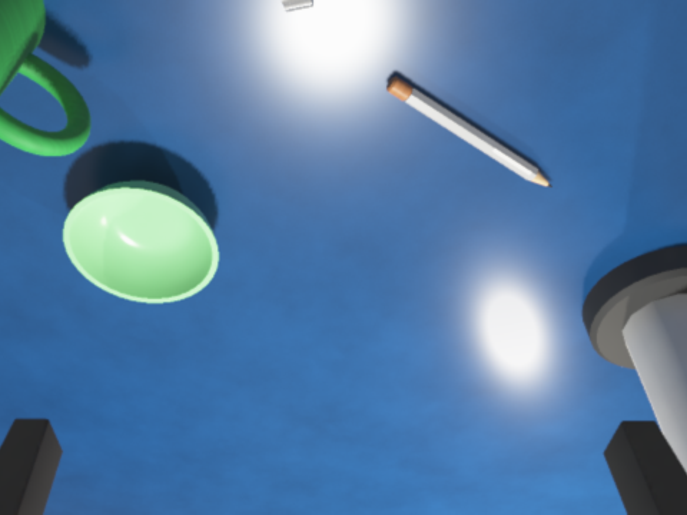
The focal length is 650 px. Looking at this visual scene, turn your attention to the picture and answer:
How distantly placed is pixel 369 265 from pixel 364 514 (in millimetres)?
315

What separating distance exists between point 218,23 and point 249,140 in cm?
6.1

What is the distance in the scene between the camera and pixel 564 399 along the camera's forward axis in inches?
18.82

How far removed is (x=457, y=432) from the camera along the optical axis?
0.507 metres

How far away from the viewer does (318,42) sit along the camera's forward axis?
0.290 metres

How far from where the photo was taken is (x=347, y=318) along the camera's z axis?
41.6 cm

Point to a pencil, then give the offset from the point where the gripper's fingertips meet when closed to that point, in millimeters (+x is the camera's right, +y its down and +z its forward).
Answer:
(464, 130), offset (59, -92, 201)

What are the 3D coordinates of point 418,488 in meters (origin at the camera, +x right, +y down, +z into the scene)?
(0.064, 0.199, 0.566)

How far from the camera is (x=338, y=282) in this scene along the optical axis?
1.291 ft

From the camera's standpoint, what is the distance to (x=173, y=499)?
0.579m

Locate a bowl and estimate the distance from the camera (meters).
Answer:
[142,242], 0.363 meters

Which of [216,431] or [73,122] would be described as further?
[216,431]

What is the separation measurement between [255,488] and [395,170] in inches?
13.82

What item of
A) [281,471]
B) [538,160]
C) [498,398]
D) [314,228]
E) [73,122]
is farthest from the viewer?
[281,471]

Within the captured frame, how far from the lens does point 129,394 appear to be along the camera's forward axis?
1.539 feet

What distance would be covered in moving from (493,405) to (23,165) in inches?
13.86

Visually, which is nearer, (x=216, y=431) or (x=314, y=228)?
(x=314, y=228)

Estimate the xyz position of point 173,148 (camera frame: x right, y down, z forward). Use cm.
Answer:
(-8.6, -5.6, 32.6)

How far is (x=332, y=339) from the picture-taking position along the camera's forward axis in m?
0.430
